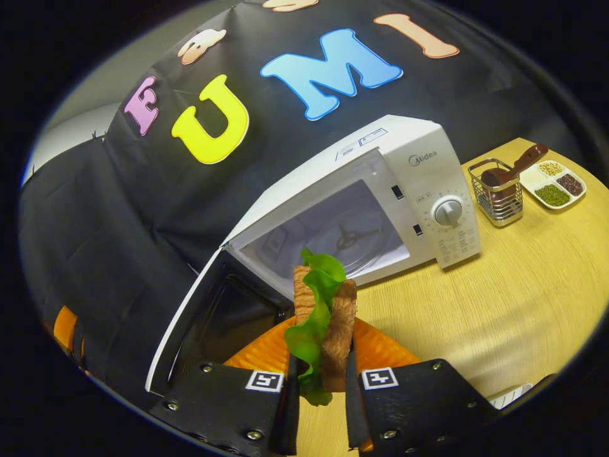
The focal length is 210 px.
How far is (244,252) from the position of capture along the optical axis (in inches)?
14.60

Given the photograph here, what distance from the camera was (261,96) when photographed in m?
0.481

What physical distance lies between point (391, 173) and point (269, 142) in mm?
453

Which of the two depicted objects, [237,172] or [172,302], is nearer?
[237,172]

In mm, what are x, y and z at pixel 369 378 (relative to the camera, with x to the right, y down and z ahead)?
(24, 68, 56)

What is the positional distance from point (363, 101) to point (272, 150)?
0.313 meters

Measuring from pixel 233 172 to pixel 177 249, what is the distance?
1.648ft

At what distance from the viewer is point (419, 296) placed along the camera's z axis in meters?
0.271

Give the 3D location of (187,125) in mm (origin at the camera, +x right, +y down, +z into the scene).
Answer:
(-428, -414, 552)

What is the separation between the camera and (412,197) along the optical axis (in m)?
0.207

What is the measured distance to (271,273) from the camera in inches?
15.35

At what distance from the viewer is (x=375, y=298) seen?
0.328m

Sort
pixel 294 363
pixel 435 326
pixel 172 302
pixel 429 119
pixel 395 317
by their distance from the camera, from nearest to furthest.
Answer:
pixel 294 363, pixel 435 326, pixel 395 317, pixel 429 119, pixel 172 302

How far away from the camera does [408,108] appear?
0.415 m

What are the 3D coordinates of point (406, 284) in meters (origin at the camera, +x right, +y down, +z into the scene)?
(0.174, 0.110, 0.306)

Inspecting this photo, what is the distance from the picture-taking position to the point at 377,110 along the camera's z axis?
445 mm

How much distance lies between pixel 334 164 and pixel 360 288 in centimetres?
26.4

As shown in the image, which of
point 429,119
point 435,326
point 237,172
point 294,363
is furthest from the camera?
point 237,172

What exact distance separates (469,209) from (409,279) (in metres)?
0.175

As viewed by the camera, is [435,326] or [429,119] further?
[429,119]

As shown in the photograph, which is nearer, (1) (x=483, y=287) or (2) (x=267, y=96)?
(1) (x=483, y=287)

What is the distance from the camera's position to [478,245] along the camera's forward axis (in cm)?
22.4

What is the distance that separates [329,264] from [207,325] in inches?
8.76
